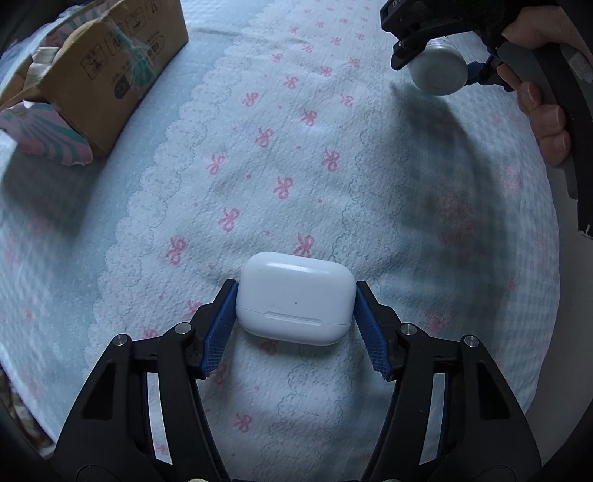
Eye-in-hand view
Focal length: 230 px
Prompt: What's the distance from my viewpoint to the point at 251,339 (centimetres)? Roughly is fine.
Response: Looks like 11cm.

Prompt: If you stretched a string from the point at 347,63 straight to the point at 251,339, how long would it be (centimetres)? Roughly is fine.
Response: About 23cm.

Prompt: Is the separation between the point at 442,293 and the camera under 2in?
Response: No.

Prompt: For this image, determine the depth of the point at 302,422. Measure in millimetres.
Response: About 94mm from the camera.

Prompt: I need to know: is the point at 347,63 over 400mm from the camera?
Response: No.

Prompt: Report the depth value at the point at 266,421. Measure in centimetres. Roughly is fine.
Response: Maybe 9cm.

